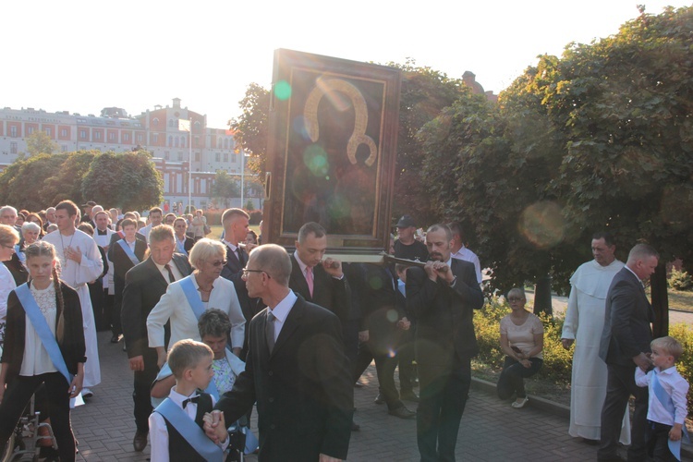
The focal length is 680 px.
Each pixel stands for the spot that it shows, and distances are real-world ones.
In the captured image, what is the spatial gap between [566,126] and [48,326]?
5.98 meters

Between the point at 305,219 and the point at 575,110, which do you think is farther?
the point at 575,110

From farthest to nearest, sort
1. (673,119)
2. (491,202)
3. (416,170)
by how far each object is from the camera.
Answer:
(416,170) → (491,202) → (673,119)

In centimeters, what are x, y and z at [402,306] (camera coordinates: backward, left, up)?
(-870, -71, -96)

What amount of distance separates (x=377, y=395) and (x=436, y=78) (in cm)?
918

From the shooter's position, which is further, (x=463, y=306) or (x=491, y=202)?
(x=491, y=202)

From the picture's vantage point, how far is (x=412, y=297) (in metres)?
5.74

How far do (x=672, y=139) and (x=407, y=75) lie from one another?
9.31 m

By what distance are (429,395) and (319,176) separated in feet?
6.66

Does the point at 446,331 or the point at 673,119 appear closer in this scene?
the point at 446,331

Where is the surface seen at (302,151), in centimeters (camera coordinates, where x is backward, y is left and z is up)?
(-564, 36, 65)

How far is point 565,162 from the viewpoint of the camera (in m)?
7.54

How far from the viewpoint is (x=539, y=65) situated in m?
8.85

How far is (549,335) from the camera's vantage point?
10.9 m

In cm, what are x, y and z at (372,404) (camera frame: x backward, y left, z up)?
(-839, -32, -213)

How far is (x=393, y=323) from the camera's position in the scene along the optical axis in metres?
8.38

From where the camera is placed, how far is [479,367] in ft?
32.7

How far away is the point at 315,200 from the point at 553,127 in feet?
12.8

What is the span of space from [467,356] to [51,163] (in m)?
48.6

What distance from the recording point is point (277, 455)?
3.62 m

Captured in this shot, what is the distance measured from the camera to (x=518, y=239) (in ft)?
30.0

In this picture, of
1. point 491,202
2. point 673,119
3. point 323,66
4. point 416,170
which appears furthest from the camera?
point 416,170

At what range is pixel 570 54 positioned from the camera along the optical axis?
27.1ft
